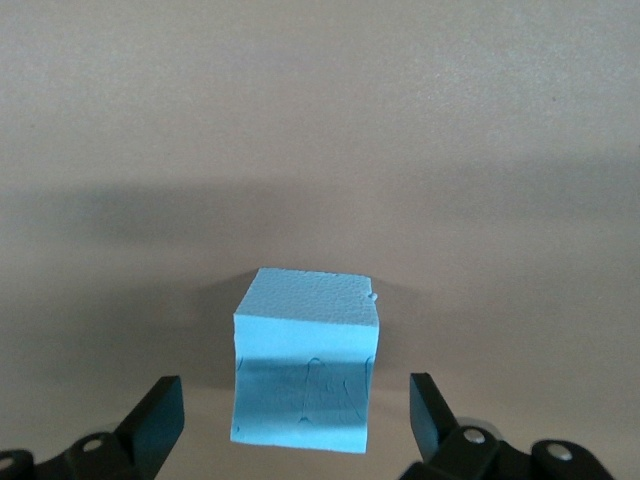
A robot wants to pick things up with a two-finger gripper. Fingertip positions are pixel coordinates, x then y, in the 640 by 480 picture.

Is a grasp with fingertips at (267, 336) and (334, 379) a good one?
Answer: No

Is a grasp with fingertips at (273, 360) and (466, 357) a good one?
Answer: No

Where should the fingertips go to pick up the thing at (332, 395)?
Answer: [[223, 344], [389, 356]]

